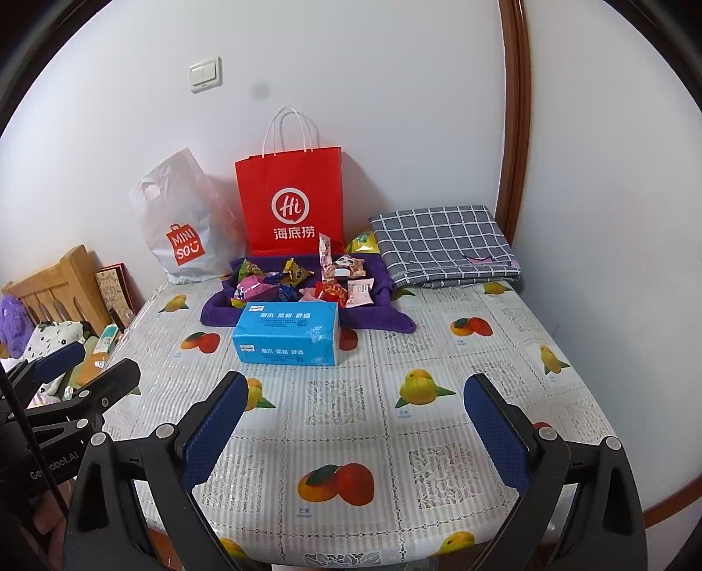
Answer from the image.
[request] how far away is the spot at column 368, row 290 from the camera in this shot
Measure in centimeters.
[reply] Maybe 51.3 centimeters.
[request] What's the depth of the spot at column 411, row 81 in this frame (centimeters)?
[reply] The depth is 48.6 centimeters.
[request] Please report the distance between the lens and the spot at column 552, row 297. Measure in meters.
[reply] About 0.548 meters from the camera.
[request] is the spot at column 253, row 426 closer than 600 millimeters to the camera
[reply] Yes
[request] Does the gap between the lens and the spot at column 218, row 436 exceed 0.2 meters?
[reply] No
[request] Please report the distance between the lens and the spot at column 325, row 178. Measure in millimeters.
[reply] Close to 521 millimeters.
